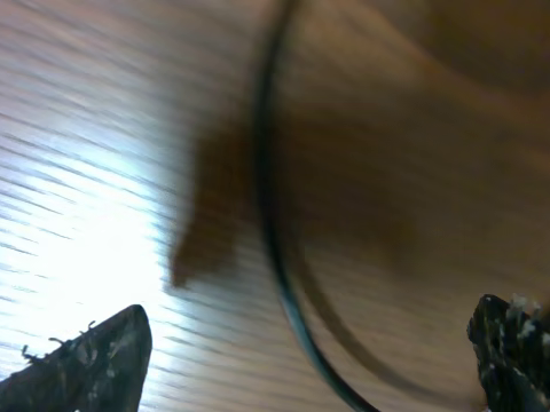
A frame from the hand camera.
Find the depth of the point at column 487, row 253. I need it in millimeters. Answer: 120 millimeters
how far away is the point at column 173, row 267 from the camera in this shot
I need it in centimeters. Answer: 11.4 centimeters
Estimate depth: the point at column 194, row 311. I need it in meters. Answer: 0.119 meters
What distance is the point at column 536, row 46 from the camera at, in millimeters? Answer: 100 millimeters
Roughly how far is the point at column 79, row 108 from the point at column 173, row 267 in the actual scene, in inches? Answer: 2.0 inches
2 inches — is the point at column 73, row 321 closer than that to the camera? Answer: no
